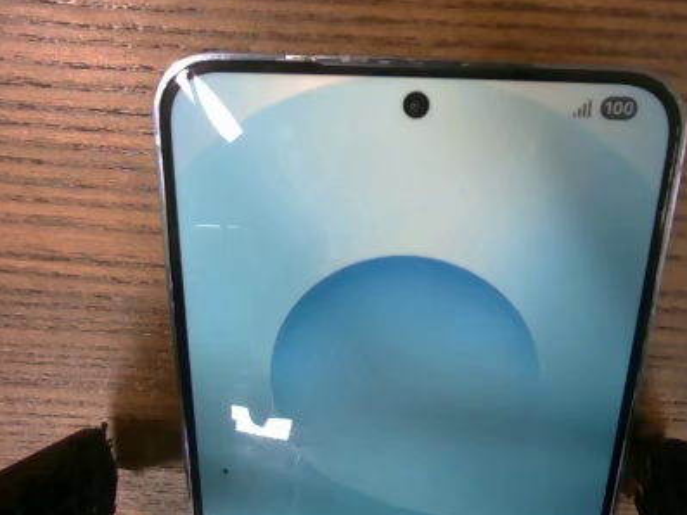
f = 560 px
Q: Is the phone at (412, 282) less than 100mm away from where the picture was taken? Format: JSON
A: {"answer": true}
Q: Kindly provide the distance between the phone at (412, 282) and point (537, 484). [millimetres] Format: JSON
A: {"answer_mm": 43}
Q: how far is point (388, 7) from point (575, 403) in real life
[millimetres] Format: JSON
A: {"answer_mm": 67}
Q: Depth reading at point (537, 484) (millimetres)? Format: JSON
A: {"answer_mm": 92}
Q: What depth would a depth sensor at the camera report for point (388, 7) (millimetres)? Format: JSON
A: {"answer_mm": 78}
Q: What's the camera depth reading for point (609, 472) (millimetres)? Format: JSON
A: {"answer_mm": 91}
